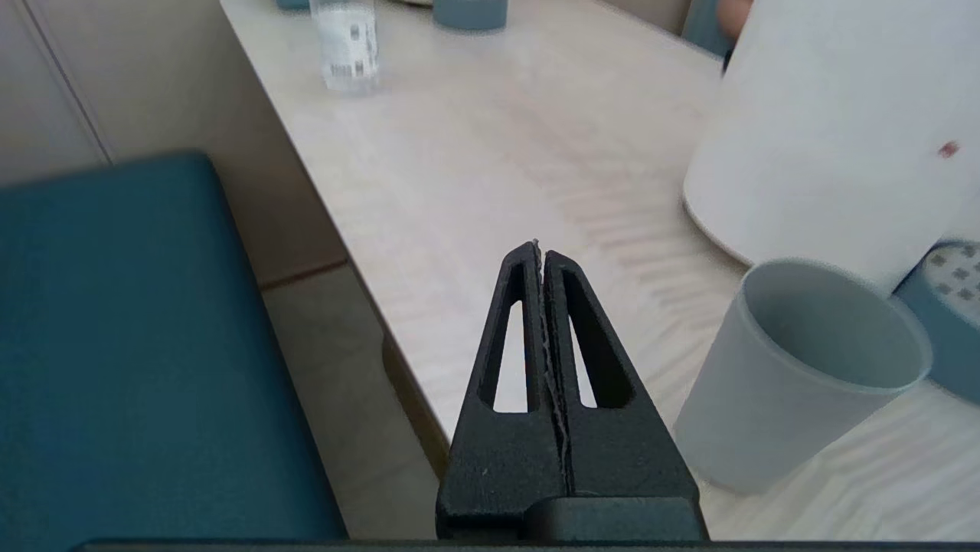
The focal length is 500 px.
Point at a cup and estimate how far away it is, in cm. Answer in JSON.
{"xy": [797, 376], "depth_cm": 21.4}
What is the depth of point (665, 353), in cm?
35.3
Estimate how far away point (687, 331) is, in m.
0.369
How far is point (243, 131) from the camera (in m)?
1.111
